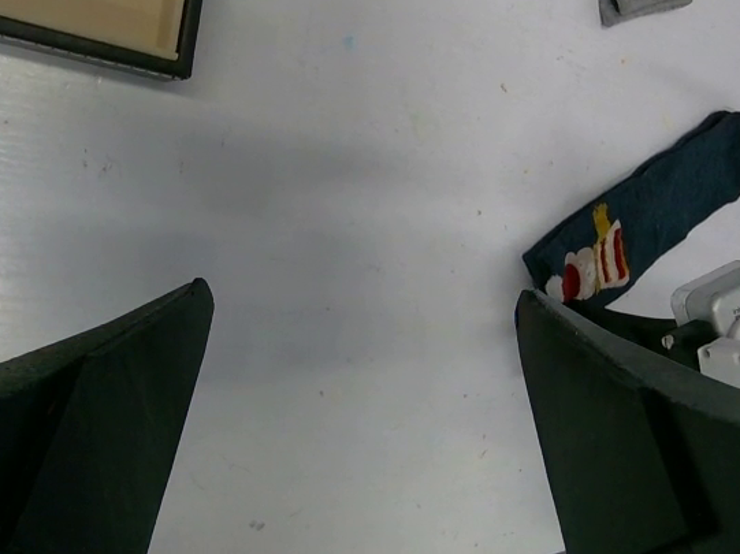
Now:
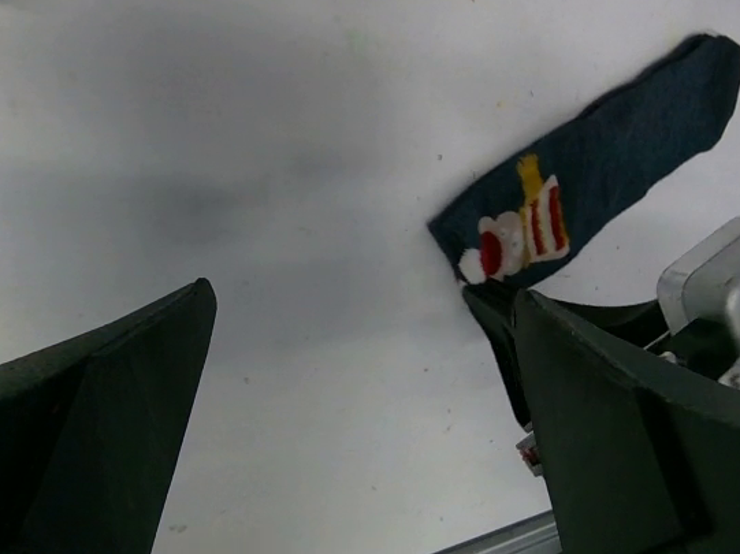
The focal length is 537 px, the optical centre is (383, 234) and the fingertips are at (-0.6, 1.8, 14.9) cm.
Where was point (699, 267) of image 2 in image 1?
[699, 286]
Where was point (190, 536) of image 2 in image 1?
[263, 535]
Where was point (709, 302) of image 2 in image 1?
[702, 308]
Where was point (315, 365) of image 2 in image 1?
[375, 384]
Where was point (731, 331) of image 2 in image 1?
[715, 327]
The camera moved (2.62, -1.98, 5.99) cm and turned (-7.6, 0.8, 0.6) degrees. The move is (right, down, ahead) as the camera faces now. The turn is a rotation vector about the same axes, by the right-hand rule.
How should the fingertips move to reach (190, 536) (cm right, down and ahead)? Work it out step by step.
In image 1: (263, 535)
Lens distortion: small
Without the rotation = (263, 535) rotated by (7.6, -0.8, -0.6) degrees = (265, 449)
Disparity in y = 449 − 536 = -87 px
Pixels from centre = 449 − 234 = 215 px
Depth = (focal length × move down − pixels from centre × move ahead) ÷ disparity = (537 × (-1.98) − 215 × 5.99) ÷ (-87) = (-1063.26 − 1287.85) ÷ (-87) = -2351.11 ÷ (-87) = 27.0 cm
Right of the camera ≈ -9.8 cm
Down from the camera ≈ 15.4 cm
Offset = (right, down, depth) − fingertips = (-9.8, 15.4, 27.0) − (-0.6, 1.8, 14.9) = (-9.2, 13.6, 12.1) cm
Between the fingers? no
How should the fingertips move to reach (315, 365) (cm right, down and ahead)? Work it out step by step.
In image 1: (375, 384)
Lens distortion: small
Without the rotation = (375, 384) rotated by (7.6, -0.8, -0.6) degrees = (369, 310)
Disparity in y = 310 − 365 = -55 px
Pixels from centre = 310 − 234 = 76 px
Depth = (focal length × move down − pixels from centre × move ahead) ÷ disparity = (537 × (-1.98) − 76 × 5.99) ÷ (-55) = (-1063.26 − 455.24) ÷ (-55) = -1518.5 ÷ (-55) = 27.6 cm
Right of the camera = (x − centre x) × depth ÷ focal length = (315 − 383) × 27.6 ÷ 537 = -3.5 cm
Down from the camera = (y − centre y) × depth ÷ focal length = (365 − 234) × 27.6 ÷ 537 = 6.7 cm
Offset = (right, down, depth) − fingertips = (-3.5, 6.7, 27.6) − (-0.6, 1.8, 14.9) = (-2.9, 4.9, 12.7) cm
Between the fingers? no
